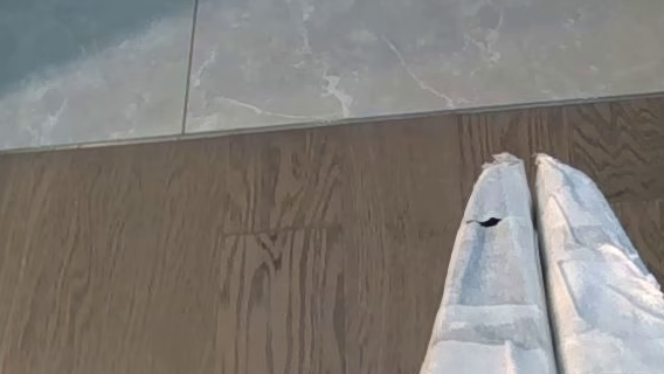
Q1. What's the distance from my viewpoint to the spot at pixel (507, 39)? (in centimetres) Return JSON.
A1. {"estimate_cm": 90.3}

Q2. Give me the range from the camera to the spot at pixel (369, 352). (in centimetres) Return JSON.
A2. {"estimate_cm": 74.6}

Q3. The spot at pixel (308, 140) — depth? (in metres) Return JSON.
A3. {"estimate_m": 0.880}

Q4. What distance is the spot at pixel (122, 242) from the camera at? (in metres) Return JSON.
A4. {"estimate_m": 0.856}

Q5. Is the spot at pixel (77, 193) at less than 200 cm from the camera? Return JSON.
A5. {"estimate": true}

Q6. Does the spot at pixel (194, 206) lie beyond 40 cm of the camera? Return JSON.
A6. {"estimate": true}

